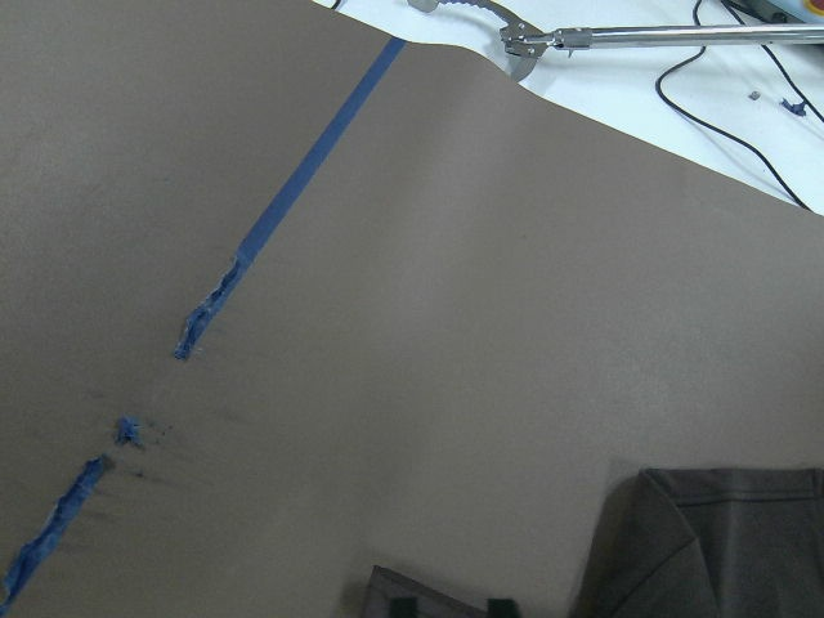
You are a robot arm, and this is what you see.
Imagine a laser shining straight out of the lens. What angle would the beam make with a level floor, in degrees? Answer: 58
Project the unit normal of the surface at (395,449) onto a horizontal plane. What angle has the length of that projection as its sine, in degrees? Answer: 0
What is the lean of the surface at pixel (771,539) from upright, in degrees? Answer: 90
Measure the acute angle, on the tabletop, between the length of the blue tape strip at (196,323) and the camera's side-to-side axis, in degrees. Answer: 68
